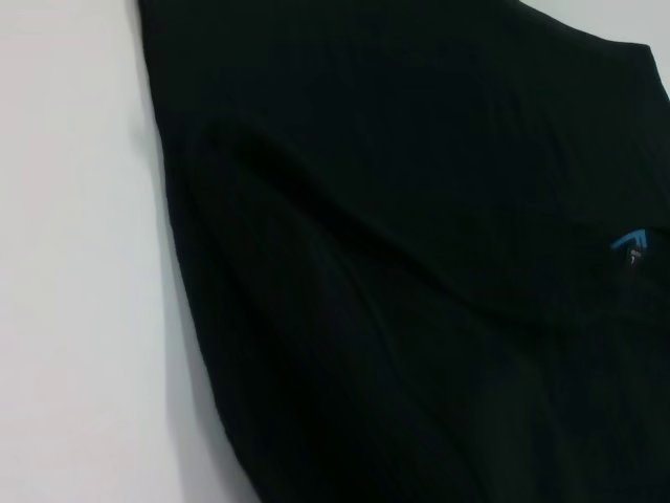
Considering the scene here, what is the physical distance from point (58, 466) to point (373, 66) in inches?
10.72

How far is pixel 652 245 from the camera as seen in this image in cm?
41.8

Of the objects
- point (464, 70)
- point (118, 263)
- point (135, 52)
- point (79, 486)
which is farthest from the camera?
point (464, 70)

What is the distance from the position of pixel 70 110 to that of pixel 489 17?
1.098 feet

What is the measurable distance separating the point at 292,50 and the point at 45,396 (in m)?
0.216

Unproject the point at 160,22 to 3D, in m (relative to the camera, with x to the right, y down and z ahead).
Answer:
(-0.072, -0.101, 0.278)

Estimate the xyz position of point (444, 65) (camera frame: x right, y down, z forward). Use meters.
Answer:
(0.073, -0.119, 0.404)

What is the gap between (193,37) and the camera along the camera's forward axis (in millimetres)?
287

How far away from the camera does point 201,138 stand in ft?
0.826

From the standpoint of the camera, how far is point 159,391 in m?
0.197

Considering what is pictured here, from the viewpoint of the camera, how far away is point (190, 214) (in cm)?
23.6

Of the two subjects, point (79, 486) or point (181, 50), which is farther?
point (181, 50)

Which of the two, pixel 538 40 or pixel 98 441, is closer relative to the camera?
pixel 98 441

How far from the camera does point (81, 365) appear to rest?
188 mm

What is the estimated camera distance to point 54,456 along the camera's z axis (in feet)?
0.563

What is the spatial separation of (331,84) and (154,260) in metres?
0.161

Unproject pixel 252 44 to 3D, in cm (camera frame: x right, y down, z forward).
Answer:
(-3.6, -10.2, 31.0)

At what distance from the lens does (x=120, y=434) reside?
184 mm

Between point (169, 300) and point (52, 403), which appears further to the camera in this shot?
point (169, 300)

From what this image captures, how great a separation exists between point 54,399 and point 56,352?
14 millimetres

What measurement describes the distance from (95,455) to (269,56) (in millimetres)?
209

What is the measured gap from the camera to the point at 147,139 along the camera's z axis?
0.243m

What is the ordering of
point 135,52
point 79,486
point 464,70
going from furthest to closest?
point 464,70 → point 135,52 → point 79,486
